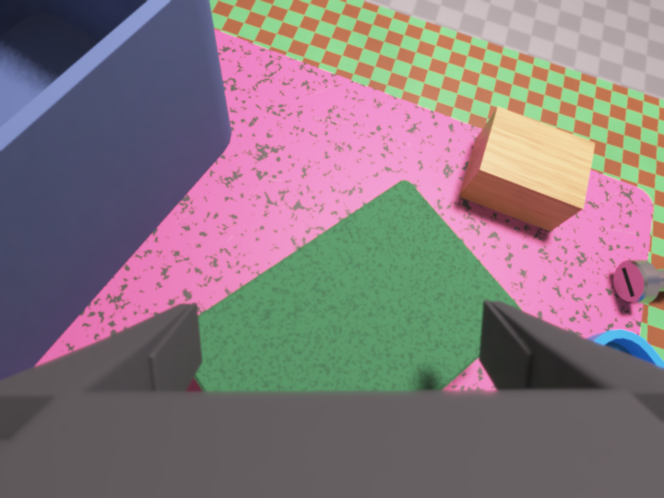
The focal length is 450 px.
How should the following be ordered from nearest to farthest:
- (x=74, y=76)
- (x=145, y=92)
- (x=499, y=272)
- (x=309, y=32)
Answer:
(x=74, y=76) < (x=145, y=92) < (x=499, y=272) < (x=309, y=32)

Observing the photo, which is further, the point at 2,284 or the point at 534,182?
the point at 534,182

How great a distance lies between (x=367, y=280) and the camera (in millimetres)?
153

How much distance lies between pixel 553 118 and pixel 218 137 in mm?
171

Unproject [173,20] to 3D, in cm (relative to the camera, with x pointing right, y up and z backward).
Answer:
(-4.6, 6.6, -13.1)

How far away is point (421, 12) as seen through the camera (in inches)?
43.27

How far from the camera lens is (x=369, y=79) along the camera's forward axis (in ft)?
0.763

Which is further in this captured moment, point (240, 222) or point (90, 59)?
point (240, 222)

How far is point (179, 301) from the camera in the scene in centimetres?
18.3

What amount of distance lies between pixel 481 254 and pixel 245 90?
13.7 centimetres

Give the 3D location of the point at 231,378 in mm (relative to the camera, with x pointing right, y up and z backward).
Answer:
(-30, -39, -138)

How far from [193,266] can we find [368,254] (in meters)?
0.077

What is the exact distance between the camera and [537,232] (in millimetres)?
212

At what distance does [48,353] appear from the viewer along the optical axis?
0.171 meters

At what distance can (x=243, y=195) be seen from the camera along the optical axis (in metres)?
0.202

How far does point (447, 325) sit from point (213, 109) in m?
0.120

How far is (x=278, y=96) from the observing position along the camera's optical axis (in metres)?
0.223
